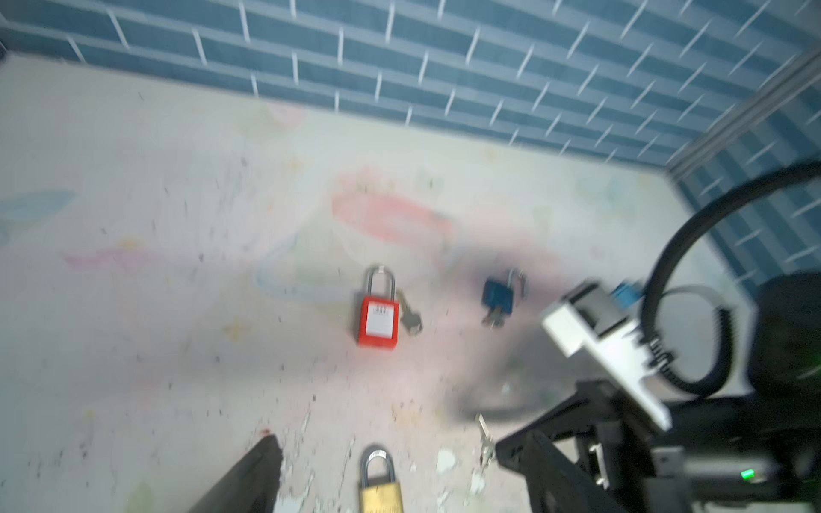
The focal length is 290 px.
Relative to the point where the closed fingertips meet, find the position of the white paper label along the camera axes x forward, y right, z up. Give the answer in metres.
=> (0.205, -0.019, 0.019)
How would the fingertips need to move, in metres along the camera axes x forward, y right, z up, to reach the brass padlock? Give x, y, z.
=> (0.145, -0.019, -0.115)
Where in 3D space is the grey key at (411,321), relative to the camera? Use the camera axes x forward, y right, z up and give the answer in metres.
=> (0.326, 0.014, -0.044)
